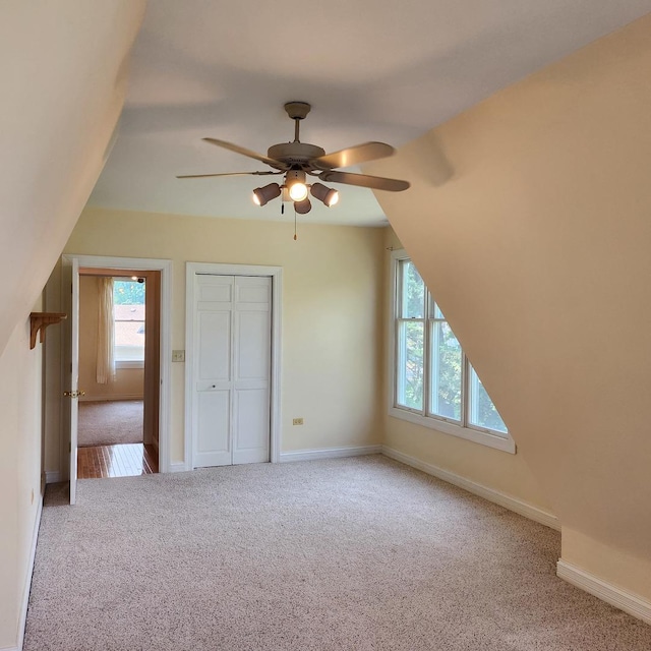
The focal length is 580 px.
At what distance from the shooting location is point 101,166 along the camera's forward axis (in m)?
3.27

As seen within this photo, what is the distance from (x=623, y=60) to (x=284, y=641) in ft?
9.19

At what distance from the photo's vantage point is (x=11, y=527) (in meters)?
2.73

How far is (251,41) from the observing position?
215cm

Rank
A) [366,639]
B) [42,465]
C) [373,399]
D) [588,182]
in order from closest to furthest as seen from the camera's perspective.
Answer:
[588,182] < [366,639] < [42,465] < [373,399]

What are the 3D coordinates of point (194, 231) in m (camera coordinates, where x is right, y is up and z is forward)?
(-1.31, 0.94, 5.82)

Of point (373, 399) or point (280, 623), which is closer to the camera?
point (280, 623)

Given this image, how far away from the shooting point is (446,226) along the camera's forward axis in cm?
316

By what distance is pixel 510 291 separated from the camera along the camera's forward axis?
2918 mm

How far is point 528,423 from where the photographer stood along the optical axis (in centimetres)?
340

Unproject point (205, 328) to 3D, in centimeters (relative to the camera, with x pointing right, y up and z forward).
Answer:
(-122, -3, 595)

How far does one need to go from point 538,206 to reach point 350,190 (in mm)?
2316

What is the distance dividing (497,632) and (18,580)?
2.34m

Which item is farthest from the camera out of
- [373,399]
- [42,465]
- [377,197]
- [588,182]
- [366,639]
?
[373,399]

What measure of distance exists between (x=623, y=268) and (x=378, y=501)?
3230 millimetres

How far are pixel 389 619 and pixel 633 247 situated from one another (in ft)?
7.05

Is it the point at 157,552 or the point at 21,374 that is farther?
the point at 157,552

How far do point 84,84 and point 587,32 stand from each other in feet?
5.42

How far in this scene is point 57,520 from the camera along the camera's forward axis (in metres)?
4.34

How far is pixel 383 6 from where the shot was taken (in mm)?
1889

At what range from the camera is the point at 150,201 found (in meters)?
5.13

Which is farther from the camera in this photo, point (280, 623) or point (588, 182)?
point (280, 623)

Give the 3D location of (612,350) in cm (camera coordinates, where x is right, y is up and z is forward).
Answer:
(124, -11, 250)
